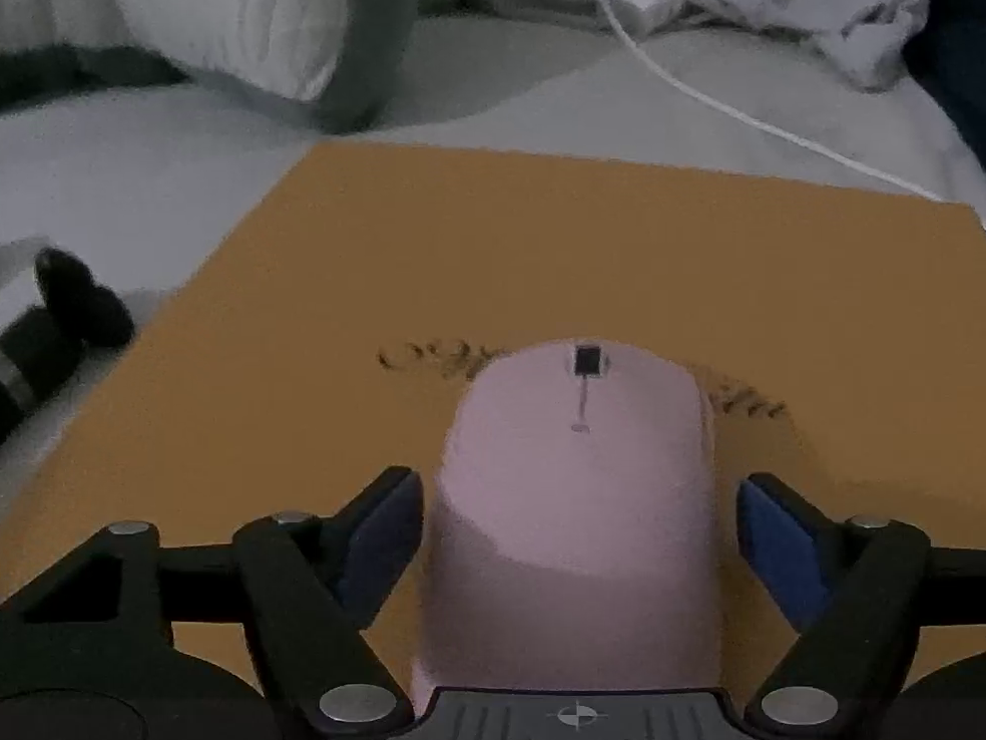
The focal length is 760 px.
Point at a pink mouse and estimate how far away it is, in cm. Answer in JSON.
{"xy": [574, 552], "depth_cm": 10.8}
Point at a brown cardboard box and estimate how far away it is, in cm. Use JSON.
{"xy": [318, 353], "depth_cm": 20.8}
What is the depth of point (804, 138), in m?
0.440
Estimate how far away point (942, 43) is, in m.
0.506
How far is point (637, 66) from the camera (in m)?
0.518
